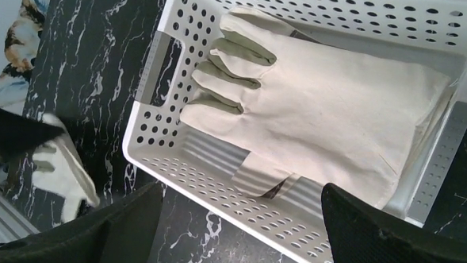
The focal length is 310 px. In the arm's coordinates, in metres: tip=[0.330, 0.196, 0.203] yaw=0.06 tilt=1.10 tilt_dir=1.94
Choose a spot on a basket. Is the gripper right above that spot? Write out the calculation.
Basket: pixel (448, 33)
Spot straight below the gripper: (341, 193)
Error right in the picture ~ 0.097 m
Error up in the picture ~ 0.120 m
Picture right, in the arm's axes = (cos(yaw), sin(yaw)) = (cos(0.06), sin(0.06)) = (0.998, 0.060)
Picture up, in the arm's axes = (-sin(yaw), cos(yaw)) = (-0.060, 0.998)
Move = error right * picture right + error up * picture up = 0.097 * (0.998, 0.060) + 0.120 * (-0.060, 0.998) = (0.090, 0.126) m
Target = tip + move = (0.330, 0.196) + (0.090, 0.126) = (0.420, 0.322) m
Distance to move = sqrt(0.090**2 + 0.126**2) = 0.155 m
Lined up (within 0.02 m)? 0.155 >= 0.02, so no
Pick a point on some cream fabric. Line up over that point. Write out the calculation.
Cream fabric: pixel (335, 115)
Spot straight below the gripper: (341, 193)
Error right in the picture ~ 0.004 m
Error up in the picture ~ 0.072 m
Picture right, in the arm's axes = (cos(yaw), sin(yaw)) = (cos(0.06), sin(0.06)) = (0.998, 0.060)
Picture up, in the arm's axes = (-sin(yaw), cos(yaw)) = (-0.060, 0.998)
Move = error right * picture right + error up * picture up = 0.004 * (0.998, 0.060) + 0.072 * (-0.060, 0.998) = (0.000, 0.072) m
Target = tip + move = (0.330, 0.196) + (0.000, 0.072) = (0.330, 0.268) m
Distance to move = sqrt(0.000**2 + 0.072**2) = 0.072 m
Lined up already (within 0.02 m)? 0.072 >= 0.02, so no
